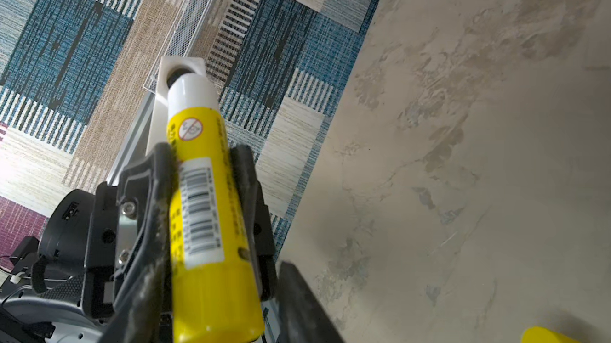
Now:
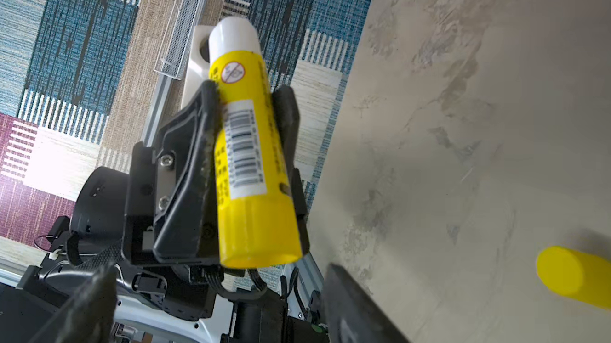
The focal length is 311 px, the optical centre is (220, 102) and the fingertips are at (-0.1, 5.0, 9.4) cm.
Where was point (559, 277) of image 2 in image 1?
out of view
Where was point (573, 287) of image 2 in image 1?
out of view
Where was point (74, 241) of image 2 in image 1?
[40, 266]
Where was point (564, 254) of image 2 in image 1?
[549, 336]
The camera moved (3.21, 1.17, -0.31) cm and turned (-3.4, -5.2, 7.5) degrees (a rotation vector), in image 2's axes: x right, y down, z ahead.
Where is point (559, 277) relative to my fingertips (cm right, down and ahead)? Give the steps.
Same point in image 1: out of view, so can't triangulate
Depth by eye: about 17.6 cm
Right of the camera: about 19.3 cm
Down from the camera: about 9.3 cm
Offset = (right, down, depth) - fingertips = (19.3, 9.3, 17.6) - (-0.1, 5.0, 9.4) = (19.4, 4.3, 8.2) cm
Between the fingers? no
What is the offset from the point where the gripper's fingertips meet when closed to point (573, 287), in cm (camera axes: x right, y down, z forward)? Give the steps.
Same point in image 1: out of view, so can't triangulate
Depth by eye: about 16.9 cm
Right of the camera: about 19.2 cm
Down from the camera: about 9.4 cm
Offset = (right, down, depth) - fingertips = (19.2, 9.4, 16.9) - (-0.1, 5.0, 9.4) = (19.3, 4.4, 7.5) cm
Between the fingers? no
